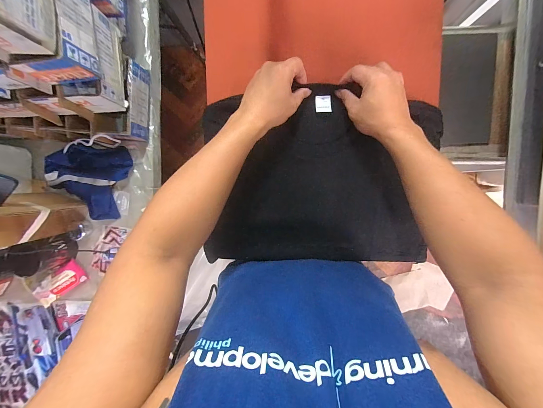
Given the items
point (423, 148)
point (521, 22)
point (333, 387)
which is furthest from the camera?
point (521, 22)

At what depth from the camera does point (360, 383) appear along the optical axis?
0.186 m

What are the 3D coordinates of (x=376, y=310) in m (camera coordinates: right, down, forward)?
(0.115, 0.116, 0.269)

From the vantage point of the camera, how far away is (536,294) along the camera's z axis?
22.6cm

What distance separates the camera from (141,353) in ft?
0.652

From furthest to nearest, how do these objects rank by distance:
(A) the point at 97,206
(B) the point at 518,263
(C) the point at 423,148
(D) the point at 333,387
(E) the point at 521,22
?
(A) the point at 97,206, (E) the point at 521,22, (C) the point at 423,148, (B) the point at 518,263, (D) the point at 333,387

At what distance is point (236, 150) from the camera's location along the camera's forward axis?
32.7cm

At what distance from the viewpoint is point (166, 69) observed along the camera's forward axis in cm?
129.1

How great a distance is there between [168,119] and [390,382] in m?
1.533

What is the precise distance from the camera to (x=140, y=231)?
27.2 centimetres

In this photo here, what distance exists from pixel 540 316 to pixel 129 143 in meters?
0.704

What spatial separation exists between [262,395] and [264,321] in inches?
3.05

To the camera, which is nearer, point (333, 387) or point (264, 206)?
point (333, 387)

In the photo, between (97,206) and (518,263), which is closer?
(518,263)

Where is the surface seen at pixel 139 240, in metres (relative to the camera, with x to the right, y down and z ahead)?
(-0.143, 0.040, 0.269)

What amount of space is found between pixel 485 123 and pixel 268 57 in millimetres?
455

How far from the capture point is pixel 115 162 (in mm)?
575

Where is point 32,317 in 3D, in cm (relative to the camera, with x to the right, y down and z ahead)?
(-62.9, 29.8, 64.8)

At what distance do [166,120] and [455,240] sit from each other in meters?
1.480

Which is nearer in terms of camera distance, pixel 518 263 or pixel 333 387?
pixel 333 387

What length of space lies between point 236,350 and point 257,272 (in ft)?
0.622

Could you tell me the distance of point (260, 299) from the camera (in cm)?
29.1

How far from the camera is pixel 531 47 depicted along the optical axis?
421 mm
